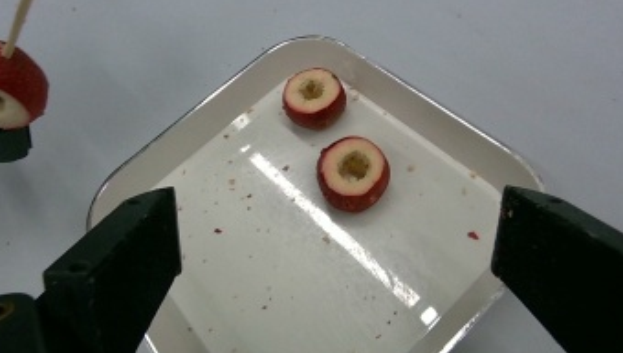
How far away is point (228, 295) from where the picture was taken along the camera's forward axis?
0.163 meters

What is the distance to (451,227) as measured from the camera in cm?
16.1

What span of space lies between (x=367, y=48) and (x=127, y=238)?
18.0 cm

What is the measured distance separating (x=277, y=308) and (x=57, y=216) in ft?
0.423

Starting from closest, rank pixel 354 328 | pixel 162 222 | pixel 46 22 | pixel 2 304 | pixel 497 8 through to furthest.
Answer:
pixel 2 304 → pixel 162 222 → pixel 354 328 → pixel 497 8 → pixel 46 22

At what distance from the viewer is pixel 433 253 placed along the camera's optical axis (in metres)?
0.157

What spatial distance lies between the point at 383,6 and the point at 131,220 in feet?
0.669

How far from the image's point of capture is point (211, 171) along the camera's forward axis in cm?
19.4

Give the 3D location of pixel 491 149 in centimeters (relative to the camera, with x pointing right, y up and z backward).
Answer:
(7.1, 1.1, -15.9)

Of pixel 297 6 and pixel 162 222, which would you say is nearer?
pixel 162 222

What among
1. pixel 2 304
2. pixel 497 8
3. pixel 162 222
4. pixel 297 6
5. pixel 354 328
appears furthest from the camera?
pixel 297 6

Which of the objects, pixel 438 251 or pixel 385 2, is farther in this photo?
pixel 385 2

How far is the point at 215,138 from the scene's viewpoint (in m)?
0.203

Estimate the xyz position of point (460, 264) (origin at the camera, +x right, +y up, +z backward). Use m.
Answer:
(0.057, -0.034, -0.154)

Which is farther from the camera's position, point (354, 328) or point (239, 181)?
point (239, 181)

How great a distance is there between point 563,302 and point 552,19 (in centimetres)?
18.2

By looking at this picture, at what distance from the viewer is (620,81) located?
18.3 centimetres

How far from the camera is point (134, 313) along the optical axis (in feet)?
0.239

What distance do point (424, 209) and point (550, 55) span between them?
4.10 inches

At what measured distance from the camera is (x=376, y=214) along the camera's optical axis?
0.169 m

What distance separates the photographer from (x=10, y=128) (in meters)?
0.144

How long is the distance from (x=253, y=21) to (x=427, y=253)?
175mm

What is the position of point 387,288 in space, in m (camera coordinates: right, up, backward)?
(0.029, -0.043, -0.154)
